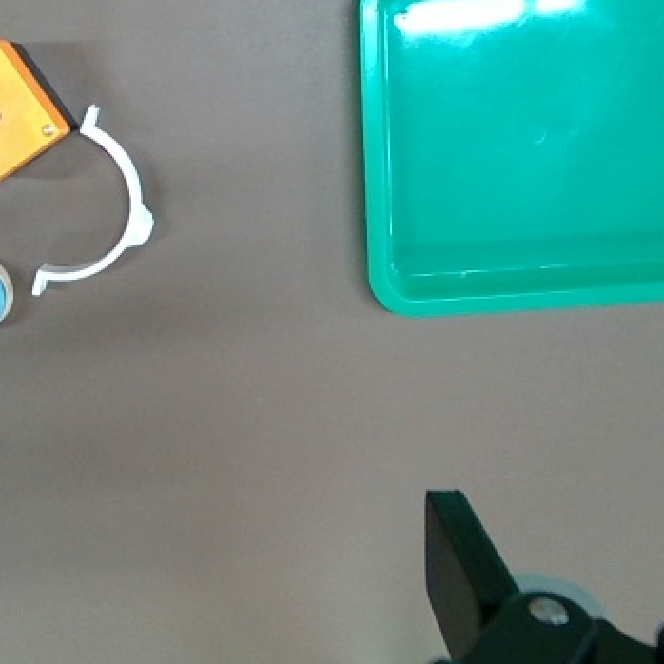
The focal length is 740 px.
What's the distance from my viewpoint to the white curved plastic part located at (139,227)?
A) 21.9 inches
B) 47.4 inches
A) 21.9 inches
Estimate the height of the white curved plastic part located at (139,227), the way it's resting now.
0.8 inches
